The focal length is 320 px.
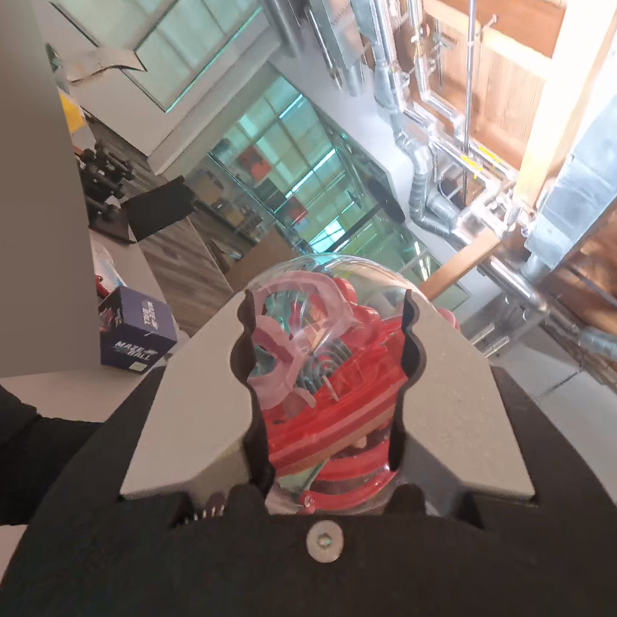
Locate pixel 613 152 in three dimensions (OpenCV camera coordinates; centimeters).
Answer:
(135.5, -69.0, 135.3)

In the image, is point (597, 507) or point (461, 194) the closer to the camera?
point (597, 507)

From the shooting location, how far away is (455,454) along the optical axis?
63 millimetres

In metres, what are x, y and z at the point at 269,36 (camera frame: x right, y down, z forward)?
(-0.548, -3.951, 4.865)

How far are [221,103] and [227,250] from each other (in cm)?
222.8

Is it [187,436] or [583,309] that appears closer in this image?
[187,436]

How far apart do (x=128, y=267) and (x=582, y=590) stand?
1628mm

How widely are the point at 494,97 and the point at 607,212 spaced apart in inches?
78.01

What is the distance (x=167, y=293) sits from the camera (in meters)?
2.949

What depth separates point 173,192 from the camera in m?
1.916

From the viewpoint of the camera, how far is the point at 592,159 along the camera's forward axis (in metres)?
1.474

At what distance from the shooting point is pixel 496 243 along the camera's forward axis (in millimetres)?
2929

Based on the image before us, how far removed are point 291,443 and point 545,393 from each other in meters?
5.177

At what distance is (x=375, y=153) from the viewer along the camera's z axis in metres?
3.799

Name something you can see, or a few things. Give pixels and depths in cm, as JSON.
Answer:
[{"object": "maze ball", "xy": [325, 373], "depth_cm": 13.8}]

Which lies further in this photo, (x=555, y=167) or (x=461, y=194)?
(x=461, y=194)

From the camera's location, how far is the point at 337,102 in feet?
13.836

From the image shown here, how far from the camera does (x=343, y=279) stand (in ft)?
0.533
